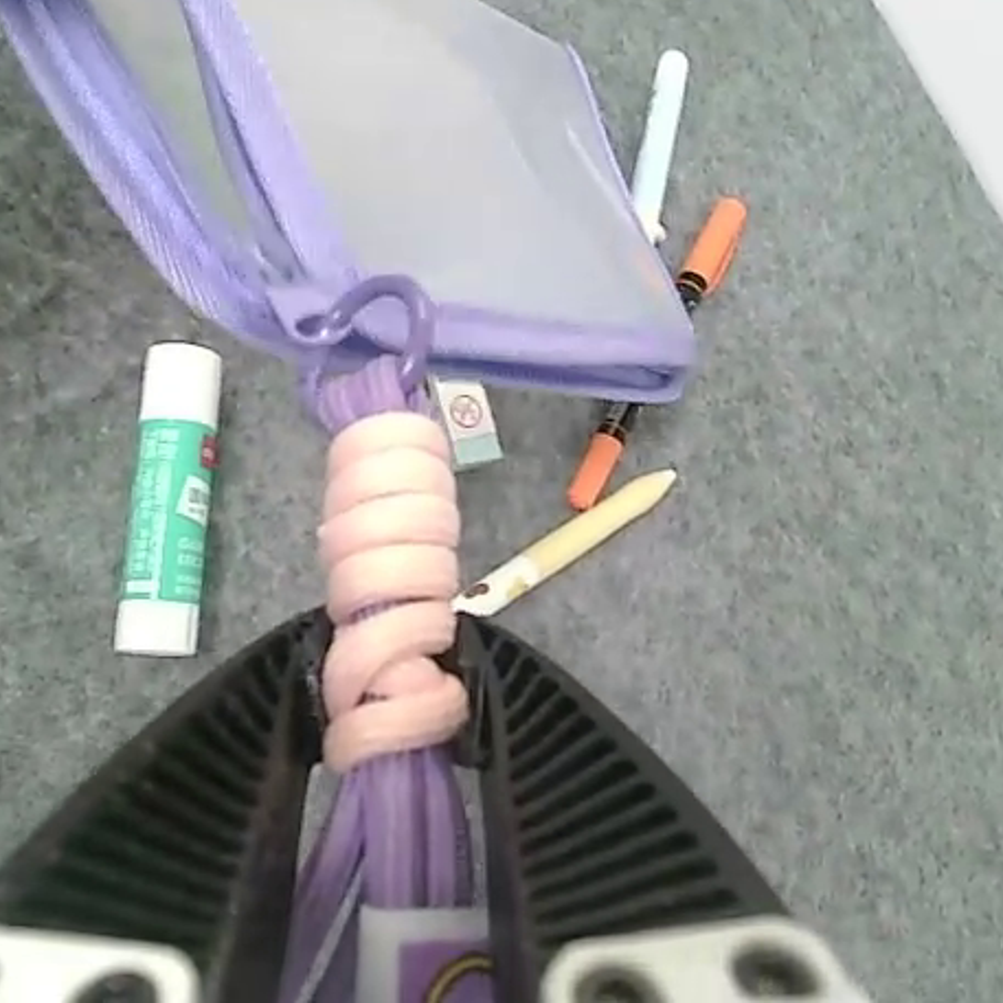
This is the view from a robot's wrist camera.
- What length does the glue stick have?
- I'd guess 81 mm.
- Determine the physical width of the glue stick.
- My estimate is 20 mm.
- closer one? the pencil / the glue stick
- The glue stick, I think.
